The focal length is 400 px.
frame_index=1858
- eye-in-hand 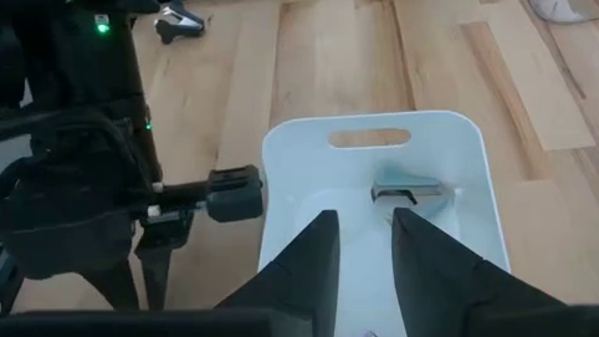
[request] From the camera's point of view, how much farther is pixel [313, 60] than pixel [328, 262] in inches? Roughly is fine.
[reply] 14 inches
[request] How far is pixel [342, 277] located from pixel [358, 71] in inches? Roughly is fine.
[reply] 8 inches
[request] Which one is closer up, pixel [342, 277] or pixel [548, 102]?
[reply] pixel [342, 277]
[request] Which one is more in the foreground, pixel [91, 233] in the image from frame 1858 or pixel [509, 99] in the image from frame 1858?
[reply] pixel [91, 233] in the image from frame 1858
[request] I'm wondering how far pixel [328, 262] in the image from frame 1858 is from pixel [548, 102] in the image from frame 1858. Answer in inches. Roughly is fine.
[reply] 14 inches
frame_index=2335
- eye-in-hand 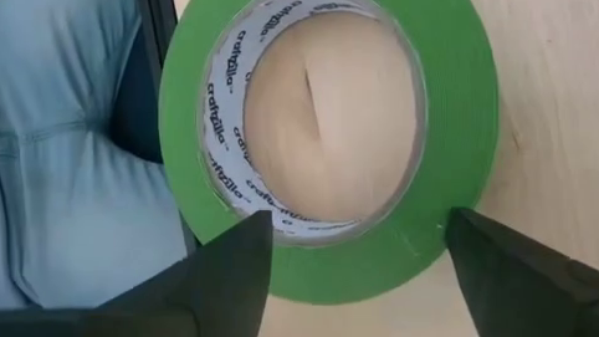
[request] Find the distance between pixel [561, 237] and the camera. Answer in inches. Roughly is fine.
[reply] 4 inches
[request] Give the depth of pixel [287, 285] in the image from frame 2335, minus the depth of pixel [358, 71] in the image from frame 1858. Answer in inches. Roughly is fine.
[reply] -11 inches
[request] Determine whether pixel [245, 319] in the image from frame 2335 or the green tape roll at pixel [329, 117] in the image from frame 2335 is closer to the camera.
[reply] pixel [245, 319] in the image from frame 2335
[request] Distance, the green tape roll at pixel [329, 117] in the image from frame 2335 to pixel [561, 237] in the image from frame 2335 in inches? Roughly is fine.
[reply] 3 inches
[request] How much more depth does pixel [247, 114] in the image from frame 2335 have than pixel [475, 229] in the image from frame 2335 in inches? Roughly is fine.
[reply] 3 inches
